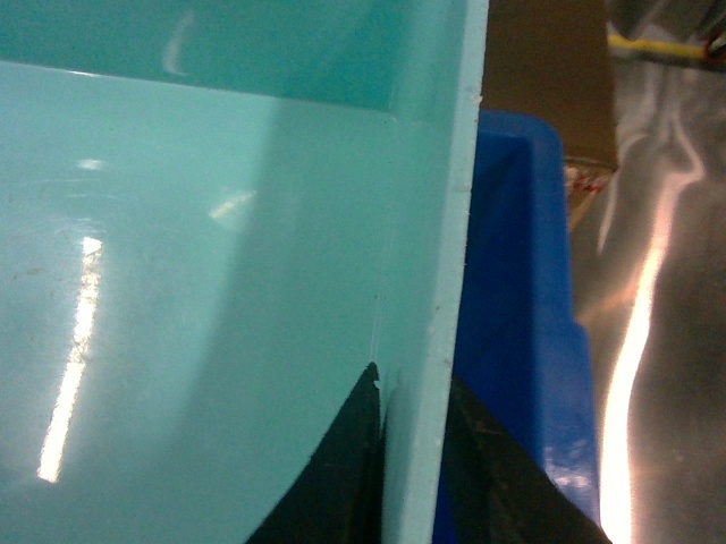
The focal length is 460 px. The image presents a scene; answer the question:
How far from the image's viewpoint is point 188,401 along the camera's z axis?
0.500 ft

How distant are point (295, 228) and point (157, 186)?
55mm

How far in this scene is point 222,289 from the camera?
0.16m

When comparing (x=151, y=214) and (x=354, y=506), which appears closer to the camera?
(x=354, y=506)

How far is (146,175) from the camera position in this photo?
0.566ft

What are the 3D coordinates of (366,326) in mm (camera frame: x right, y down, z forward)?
(-1, 16, 159)

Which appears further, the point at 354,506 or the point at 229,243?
the point at 229,243

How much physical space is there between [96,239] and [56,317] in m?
0.03

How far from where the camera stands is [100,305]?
160 mm

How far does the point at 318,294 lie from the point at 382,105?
0.262 feet

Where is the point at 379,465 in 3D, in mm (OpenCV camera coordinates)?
(2, 34, 84)

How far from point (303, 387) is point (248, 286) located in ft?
0.14

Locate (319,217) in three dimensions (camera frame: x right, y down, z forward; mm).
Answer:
(-19, -24, 172)

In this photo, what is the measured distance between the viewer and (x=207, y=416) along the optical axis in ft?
0.50

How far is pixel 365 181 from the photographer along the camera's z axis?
0.577 feet

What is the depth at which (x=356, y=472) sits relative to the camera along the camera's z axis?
68mm

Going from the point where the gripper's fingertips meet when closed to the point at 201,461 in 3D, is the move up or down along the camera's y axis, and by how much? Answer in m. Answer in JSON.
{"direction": "down", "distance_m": 0.036}

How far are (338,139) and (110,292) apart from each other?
0.10 m

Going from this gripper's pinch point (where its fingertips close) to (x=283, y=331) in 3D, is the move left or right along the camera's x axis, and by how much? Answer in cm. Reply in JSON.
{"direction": "left", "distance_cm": 4.0}

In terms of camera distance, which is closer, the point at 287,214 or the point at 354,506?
the point at 354,506

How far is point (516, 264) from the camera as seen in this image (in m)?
0.21

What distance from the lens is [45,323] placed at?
15.9cm

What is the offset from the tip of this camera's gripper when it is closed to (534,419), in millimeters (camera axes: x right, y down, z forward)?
(52, 29, 67)

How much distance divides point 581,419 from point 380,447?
0.368 ft

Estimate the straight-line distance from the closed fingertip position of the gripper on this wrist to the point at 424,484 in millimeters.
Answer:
35
